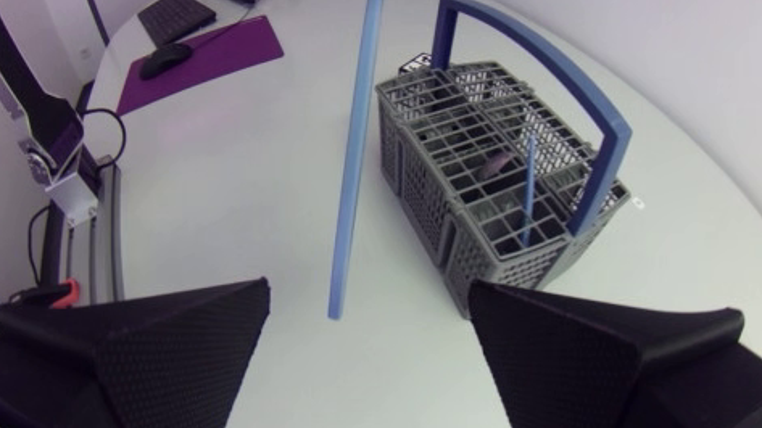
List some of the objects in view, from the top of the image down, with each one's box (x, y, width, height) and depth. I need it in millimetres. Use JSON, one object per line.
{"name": "purple mouse pad", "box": [116, 16, 168, 100], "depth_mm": 683}
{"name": "black computer mouse", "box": [139, 43, 54, 37], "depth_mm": 631}

